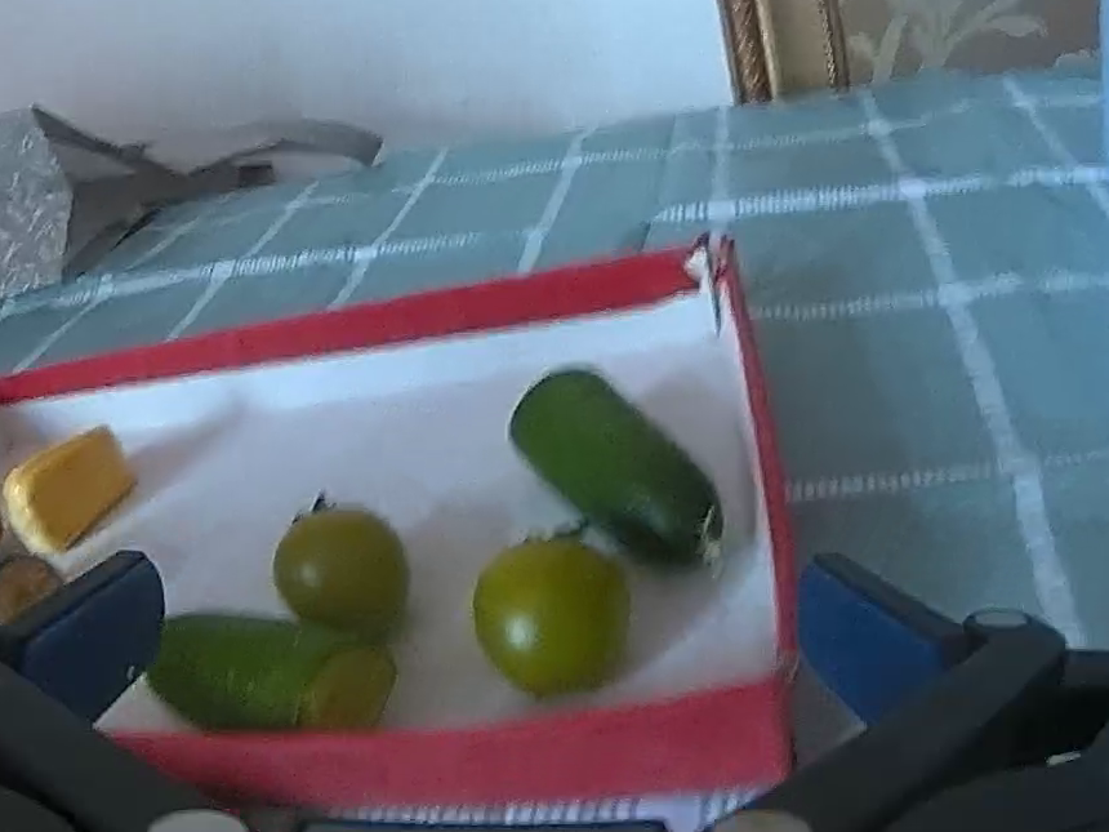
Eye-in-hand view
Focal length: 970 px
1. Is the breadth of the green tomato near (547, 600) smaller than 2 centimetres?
no
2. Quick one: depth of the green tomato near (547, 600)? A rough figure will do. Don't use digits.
twenty centimetres
